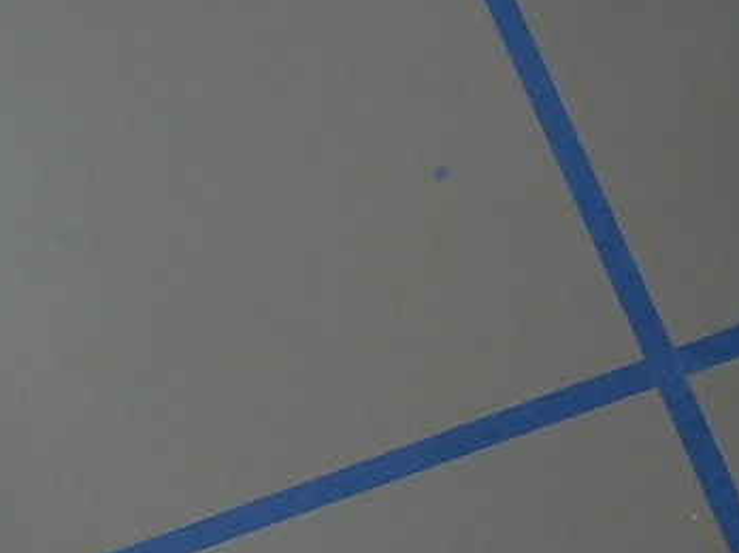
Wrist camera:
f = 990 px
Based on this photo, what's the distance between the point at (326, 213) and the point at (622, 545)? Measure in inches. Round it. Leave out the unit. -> 6
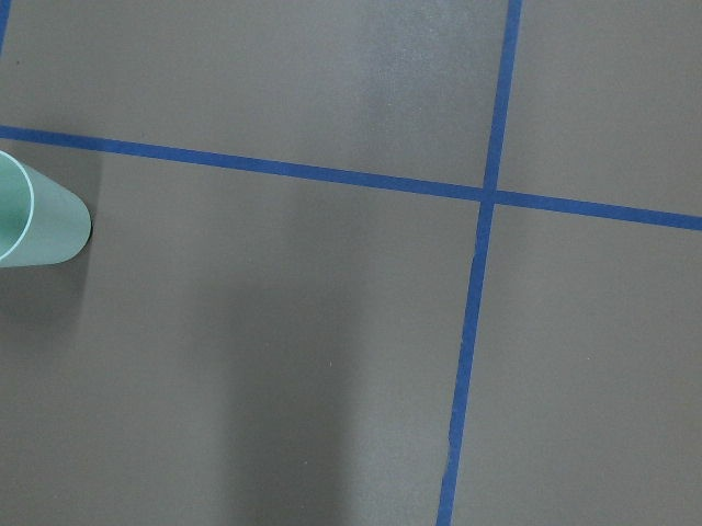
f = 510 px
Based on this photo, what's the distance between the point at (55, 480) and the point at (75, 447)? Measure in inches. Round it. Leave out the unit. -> 1
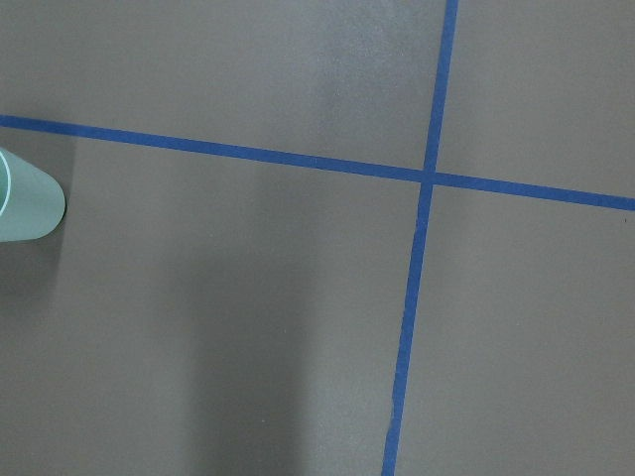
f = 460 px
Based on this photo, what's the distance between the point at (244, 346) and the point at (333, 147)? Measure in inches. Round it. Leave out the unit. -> 7
